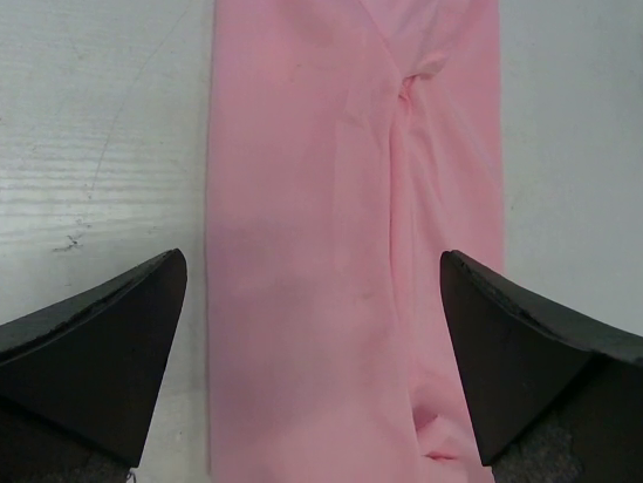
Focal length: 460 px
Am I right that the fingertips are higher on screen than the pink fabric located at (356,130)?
no
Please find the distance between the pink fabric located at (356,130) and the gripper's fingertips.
0.168 metres
